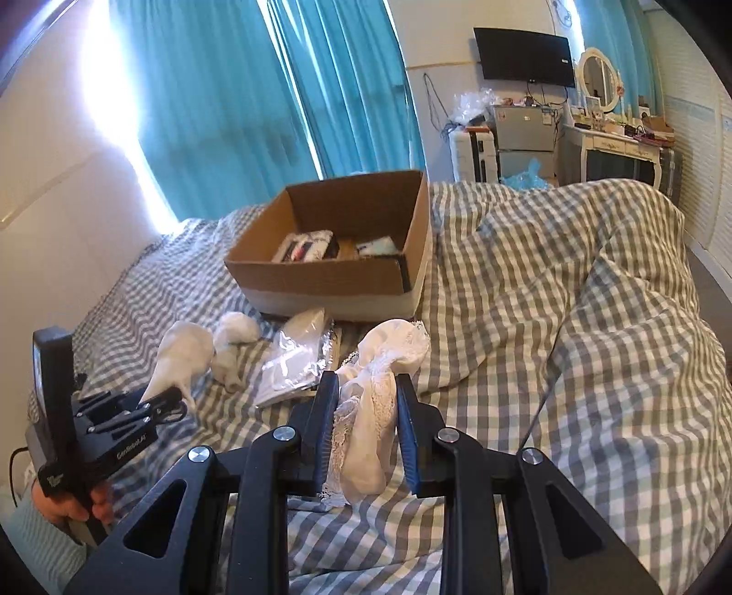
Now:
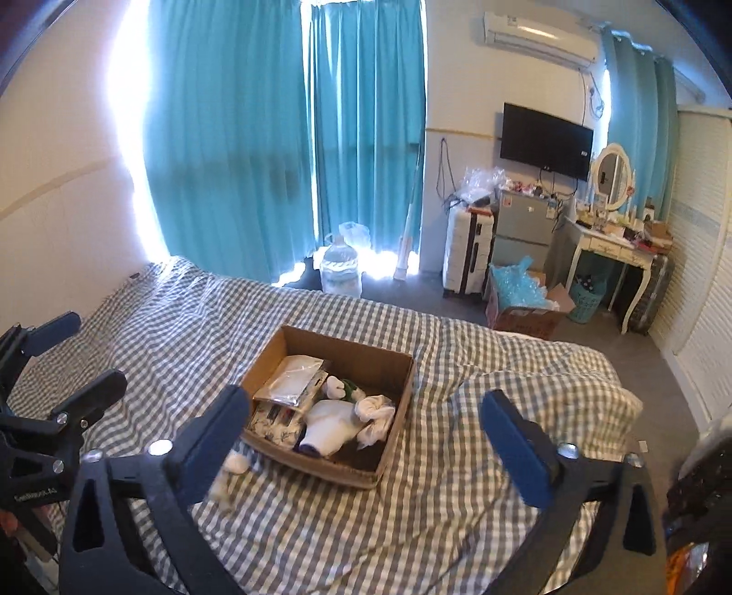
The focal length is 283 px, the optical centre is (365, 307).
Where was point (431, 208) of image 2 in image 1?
[431, 141]
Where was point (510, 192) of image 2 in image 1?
[502, 105]
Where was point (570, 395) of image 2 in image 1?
[602, 191]
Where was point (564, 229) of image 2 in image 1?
[565, 137]
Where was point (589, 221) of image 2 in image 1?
[586, 122]
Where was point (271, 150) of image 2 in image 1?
[261, 120]
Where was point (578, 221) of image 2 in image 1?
[576, 124]
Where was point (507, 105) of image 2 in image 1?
[477, 30]
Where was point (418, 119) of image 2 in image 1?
[396, 62]
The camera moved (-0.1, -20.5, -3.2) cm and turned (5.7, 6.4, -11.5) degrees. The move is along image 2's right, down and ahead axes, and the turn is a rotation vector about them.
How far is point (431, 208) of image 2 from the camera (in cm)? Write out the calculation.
Same point in image 1: (431, 141)
Lens distortion: too large to triangulate
Depth by eye ≈ 203.8 cm
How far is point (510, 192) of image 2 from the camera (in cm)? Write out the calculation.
Same point in image 1: (502, 105)
Lens distortion: too large to triangulate
Depth by eye ≈ 147.4 cm
